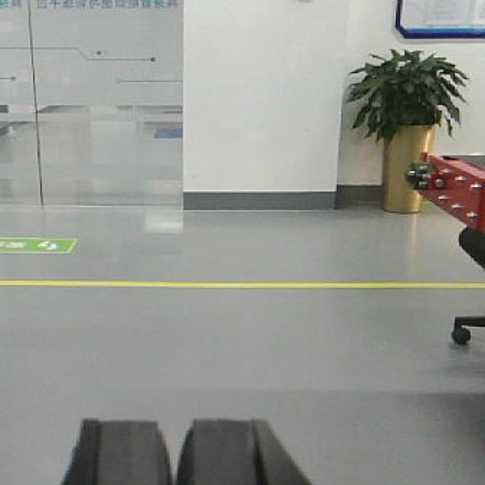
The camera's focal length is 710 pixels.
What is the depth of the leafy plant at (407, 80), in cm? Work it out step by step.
Real size: about 42.9 cm
Edge pixels: (405, 124), (409, 51)
Size in pixels = sqrt((409 - 405)^2 + (124 - 51)^2) = 73 px
Depth = focal length * real size / size in pixels = 710 * 42.9 / 73 = 417.2 cm
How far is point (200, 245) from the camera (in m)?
3.650
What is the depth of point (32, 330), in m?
2.581
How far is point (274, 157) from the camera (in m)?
4.319
